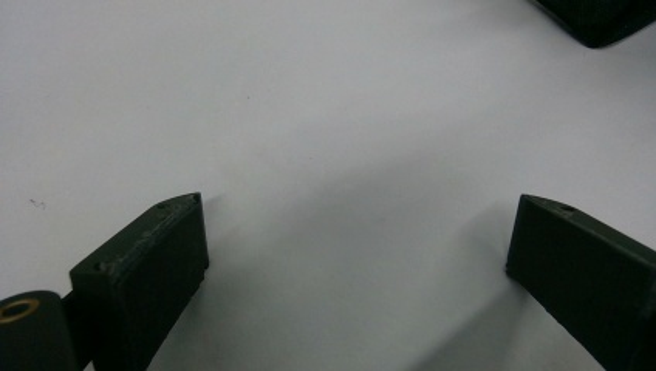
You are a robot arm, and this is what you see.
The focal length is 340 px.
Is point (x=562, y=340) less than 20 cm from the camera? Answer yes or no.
Yes.

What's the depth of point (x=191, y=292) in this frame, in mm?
81 mm.

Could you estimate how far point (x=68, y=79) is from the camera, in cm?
13.7 cm.

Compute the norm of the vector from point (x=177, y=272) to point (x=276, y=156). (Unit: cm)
5.6 cm.

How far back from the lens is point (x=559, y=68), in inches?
5.4 in.

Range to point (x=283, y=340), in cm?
9.2 cm.

